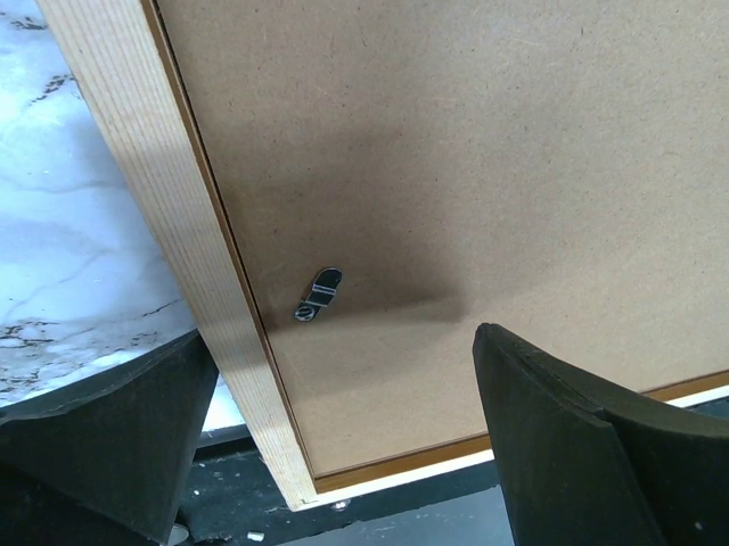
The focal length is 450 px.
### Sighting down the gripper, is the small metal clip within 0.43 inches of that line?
No

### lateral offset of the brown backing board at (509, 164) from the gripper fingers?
1.8 inches right

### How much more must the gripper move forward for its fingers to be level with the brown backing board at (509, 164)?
Roughly 0.7 inches

